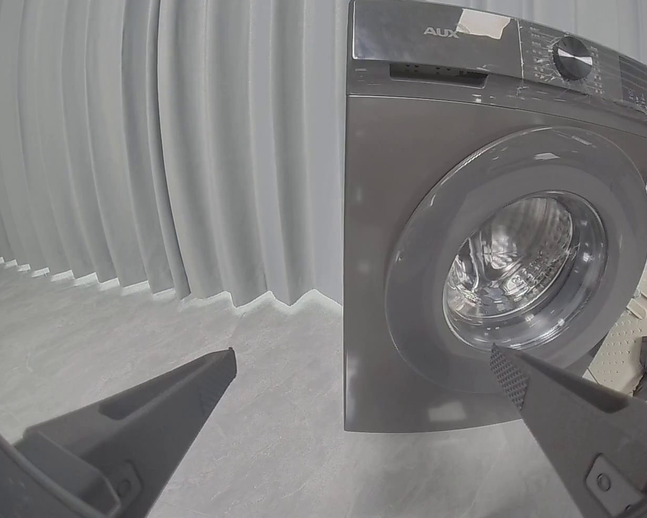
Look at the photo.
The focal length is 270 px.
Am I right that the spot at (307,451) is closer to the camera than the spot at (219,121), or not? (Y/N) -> Y
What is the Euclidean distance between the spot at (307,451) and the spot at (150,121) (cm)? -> 104.6
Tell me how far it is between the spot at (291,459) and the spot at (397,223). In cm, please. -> 59.0
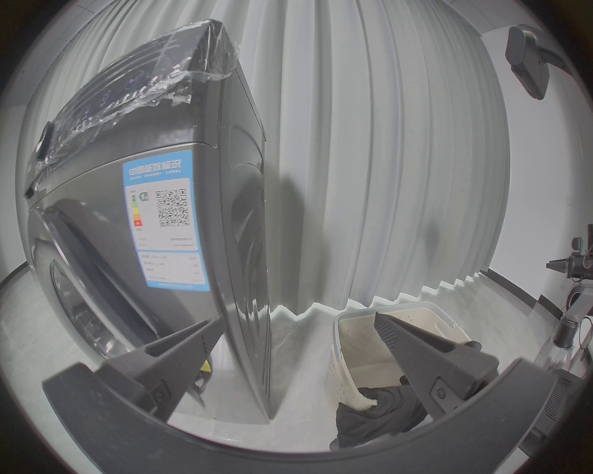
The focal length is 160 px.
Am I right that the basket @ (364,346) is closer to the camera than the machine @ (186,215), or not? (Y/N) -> N
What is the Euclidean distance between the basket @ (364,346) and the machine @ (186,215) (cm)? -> 63.5
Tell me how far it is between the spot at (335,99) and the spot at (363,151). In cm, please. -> 27.8
